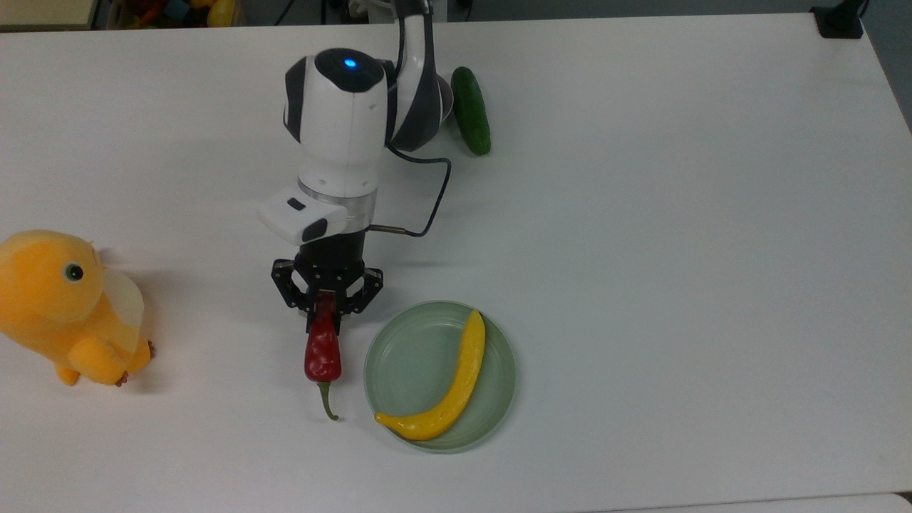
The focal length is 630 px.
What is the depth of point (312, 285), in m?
0.769
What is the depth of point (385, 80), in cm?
63.5
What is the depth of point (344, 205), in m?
0.675
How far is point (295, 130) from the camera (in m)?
0.694
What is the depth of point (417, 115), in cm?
72.9
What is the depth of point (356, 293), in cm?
81.4
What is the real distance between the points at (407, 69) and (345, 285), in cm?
26.8
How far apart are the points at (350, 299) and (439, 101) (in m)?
0.272
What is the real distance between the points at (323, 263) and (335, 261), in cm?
1.4
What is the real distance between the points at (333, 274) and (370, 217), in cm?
10.0
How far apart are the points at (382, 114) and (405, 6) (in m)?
0.157
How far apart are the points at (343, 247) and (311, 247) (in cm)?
3.8
